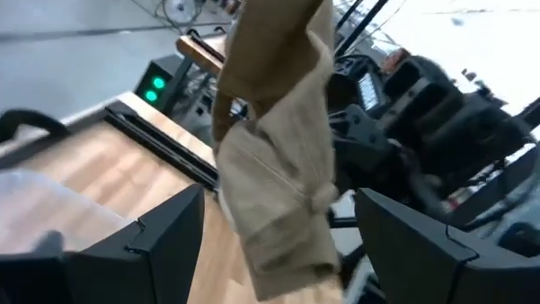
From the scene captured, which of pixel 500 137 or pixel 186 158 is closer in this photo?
pixel 500 137

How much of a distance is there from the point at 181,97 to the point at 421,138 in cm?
228.4

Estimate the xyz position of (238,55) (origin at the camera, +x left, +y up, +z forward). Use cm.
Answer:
(1.9, 6.0, 17.9)

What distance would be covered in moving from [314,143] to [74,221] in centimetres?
34.2

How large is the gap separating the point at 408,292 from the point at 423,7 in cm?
455.1

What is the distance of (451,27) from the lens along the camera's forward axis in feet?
11.966

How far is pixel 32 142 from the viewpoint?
0.498 m

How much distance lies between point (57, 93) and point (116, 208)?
2.050m

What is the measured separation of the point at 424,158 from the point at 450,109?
0.167ft

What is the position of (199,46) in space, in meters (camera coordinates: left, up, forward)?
(0.457, 0.679, 1.862)

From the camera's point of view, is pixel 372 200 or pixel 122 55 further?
pixel 122 55

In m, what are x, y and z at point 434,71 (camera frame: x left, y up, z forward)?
(-0.129, 0.063, 0.228)

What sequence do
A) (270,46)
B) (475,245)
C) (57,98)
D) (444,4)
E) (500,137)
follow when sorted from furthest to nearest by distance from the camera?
(444,4) → (57,98) → (500,137) → (270,46) → (475,245)

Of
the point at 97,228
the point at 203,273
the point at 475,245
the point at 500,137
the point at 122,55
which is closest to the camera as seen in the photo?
the point at 475,245

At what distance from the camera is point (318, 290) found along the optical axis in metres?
0.715

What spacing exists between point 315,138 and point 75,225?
1.129 feet

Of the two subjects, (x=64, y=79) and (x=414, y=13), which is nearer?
(x=64, y=79)

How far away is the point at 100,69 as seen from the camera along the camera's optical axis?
2625 millimetres

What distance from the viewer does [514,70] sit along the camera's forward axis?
3551 millimetres

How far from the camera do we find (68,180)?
0.499 meters

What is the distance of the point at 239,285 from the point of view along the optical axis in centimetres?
56.7

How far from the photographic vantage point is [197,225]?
9.2 centimetres

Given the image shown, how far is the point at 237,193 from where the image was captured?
0.160 meters
